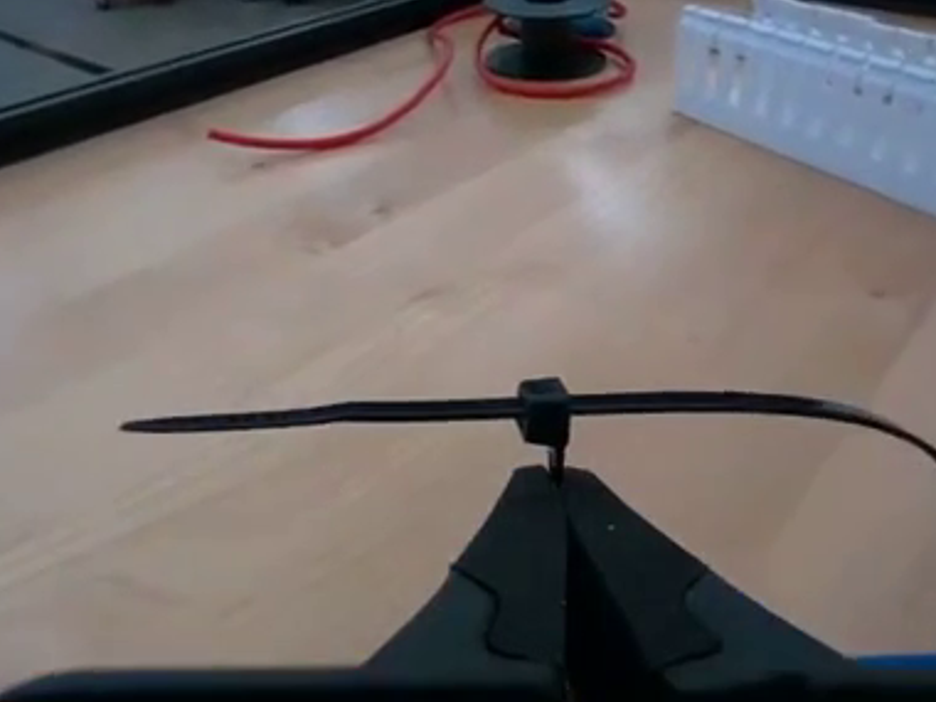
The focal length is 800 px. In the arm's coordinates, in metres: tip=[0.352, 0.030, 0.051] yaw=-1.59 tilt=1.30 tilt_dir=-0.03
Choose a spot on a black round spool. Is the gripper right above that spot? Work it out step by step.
Black round spool: pixel (545, 57)
Going straight down, the gripper lands at: (567, 510)
Gap right in the picture ~ 0.017 m, after correcting for the viewing angle (in raw pixels, the point is left of the landing spot)
Gap up in the picture ~ 0.368 m
Picture right, in the arm's axes = (cos(yaw), sin(yaw)) = (cos(-1.59), sin(-1.59)) = (-0.019, -1.000)
Picture up, in the arm's axes = (-sin(yaw), cos(yaw)) = (1.000, -0.019)
Move = gap right * picture right + gap up * picture up = 0.017 * (-0.019, -1.000) + 0.368 * (1.000, -0.019) = (0.368, -0.024) m
Target = tip + move = (0.352, 0.030) + (0.368, -0.024) = (0.720, 0.006) m
Length of the move = sqrt(0.368**2 + (-0.024)**2) = 0.369 m
Lined up (within 0.02 m)? 0.369 >= 0.02, so no
